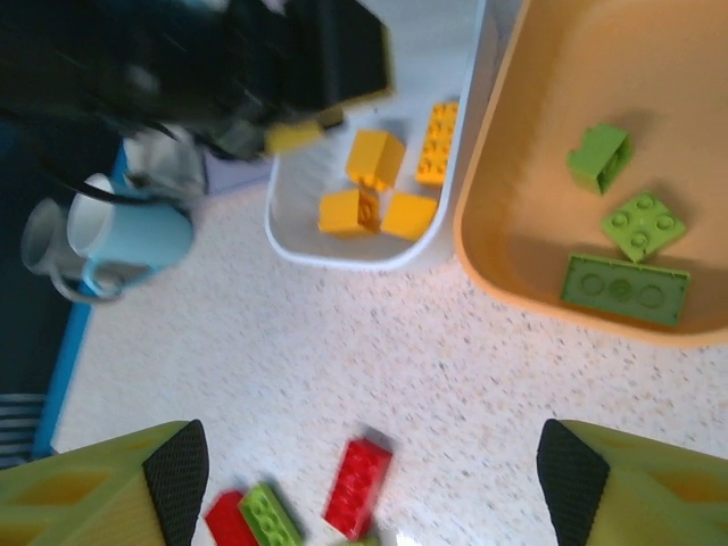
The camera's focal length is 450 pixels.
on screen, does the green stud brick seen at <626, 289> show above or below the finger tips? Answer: above
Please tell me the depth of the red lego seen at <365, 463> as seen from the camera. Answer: approximately 0.32 metres
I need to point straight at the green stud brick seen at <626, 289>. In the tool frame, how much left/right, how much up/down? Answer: 0.15 metres to the right and 0.05 metres down
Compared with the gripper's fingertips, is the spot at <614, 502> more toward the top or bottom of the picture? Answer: bottom
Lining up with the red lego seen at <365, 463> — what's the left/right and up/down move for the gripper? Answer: 0.00 metres to the left and 0.19 metres down
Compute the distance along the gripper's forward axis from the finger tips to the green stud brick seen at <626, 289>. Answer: approximately 0.16 metres
